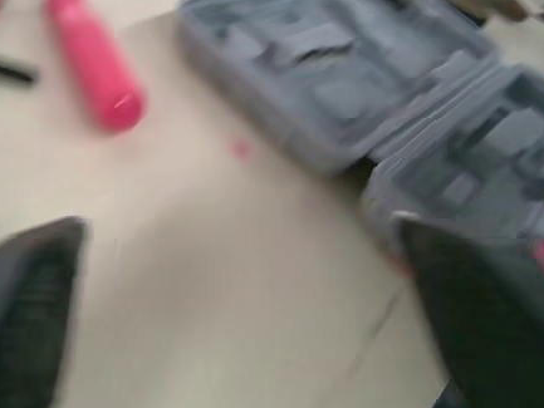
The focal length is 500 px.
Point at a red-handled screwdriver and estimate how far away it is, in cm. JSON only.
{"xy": [114, 97], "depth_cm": 19.5}
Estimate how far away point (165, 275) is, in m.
0.166
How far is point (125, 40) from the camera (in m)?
0.236
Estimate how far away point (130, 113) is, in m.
0.196
